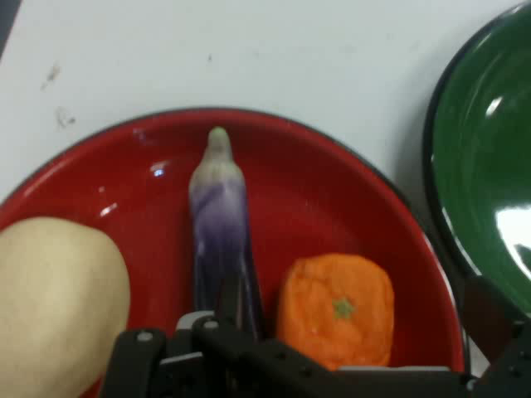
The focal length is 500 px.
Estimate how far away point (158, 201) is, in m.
0.287
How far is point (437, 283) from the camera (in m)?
0.224
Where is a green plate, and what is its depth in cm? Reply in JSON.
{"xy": [478, 122], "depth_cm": 27.5}
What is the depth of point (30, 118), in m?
0.321
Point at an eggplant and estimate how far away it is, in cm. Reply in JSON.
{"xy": [218, 194], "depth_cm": 24.7}
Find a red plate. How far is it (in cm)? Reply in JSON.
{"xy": [319, 201], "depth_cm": 27.0}
